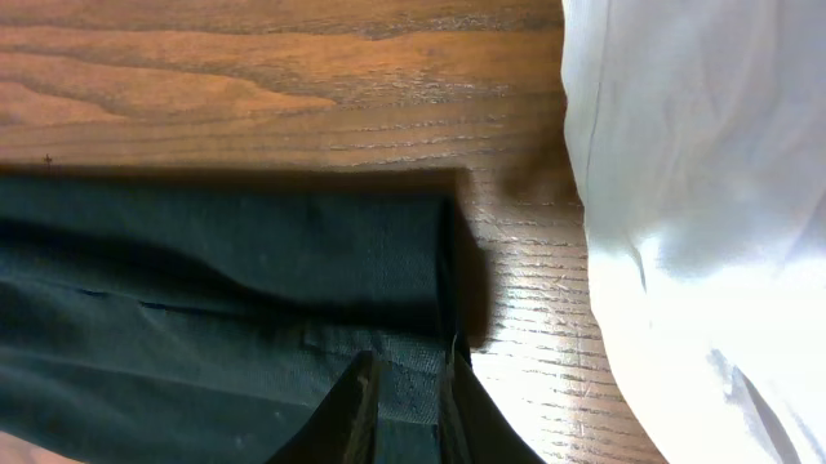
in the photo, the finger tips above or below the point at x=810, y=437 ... above
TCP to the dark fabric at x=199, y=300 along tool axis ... 73 mm
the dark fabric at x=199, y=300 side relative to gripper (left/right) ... left
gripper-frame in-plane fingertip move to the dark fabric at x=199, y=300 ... 88 mm left; 28 mm down
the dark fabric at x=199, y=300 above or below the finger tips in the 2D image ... above
